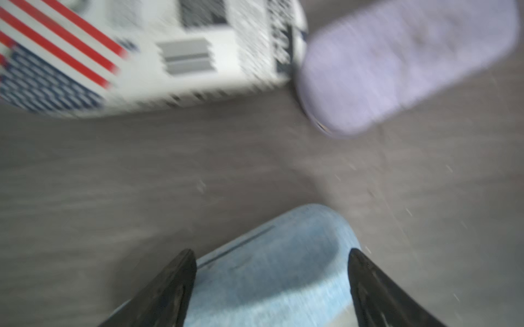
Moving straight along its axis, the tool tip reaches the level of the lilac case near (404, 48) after 5.4 cm.
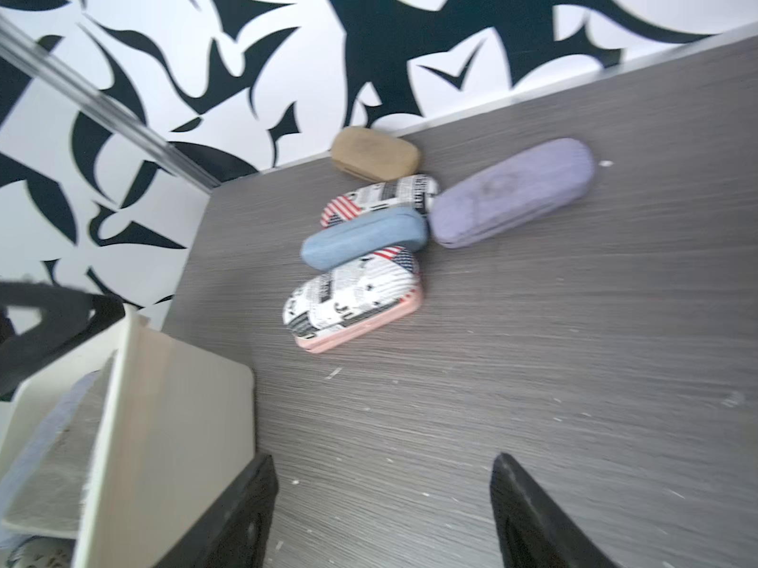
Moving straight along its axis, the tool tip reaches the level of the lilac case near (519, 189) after 25.6 cm.
